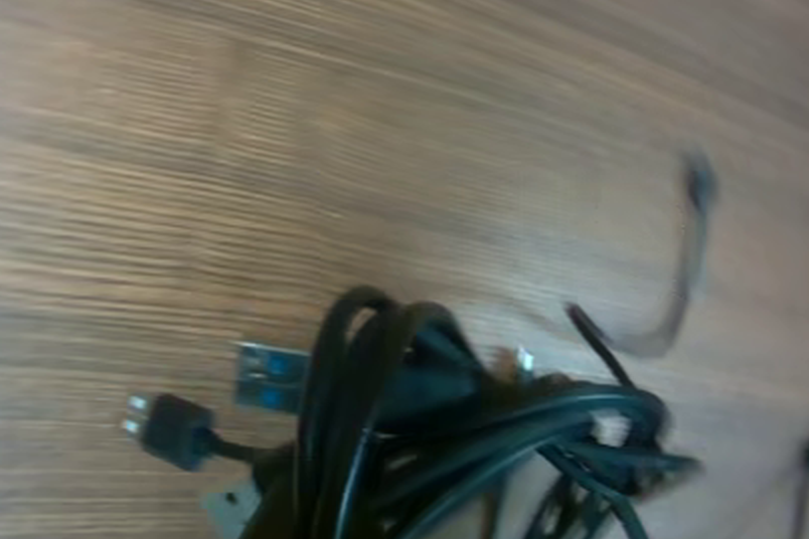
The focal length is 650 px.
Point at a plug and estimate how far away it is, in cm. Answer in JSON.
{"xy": [170, 423], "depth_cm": 21.5}
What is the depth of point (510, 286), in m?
0.270
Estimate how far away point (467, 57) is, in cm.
26.0
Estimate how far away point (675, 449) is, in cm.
31.1
